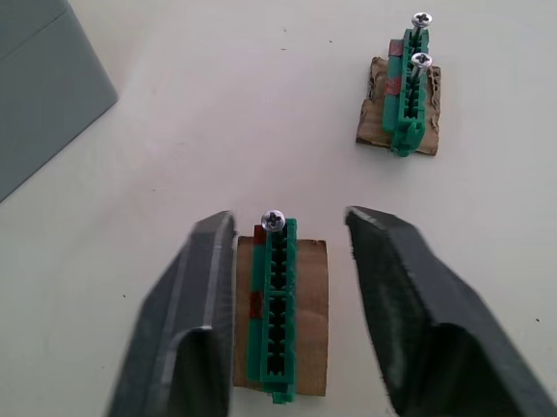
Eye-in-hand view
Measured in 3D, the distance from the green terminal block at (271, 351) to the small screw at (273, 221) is 3.4 cm.
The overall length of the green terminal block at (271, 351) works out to 4.3 cm.
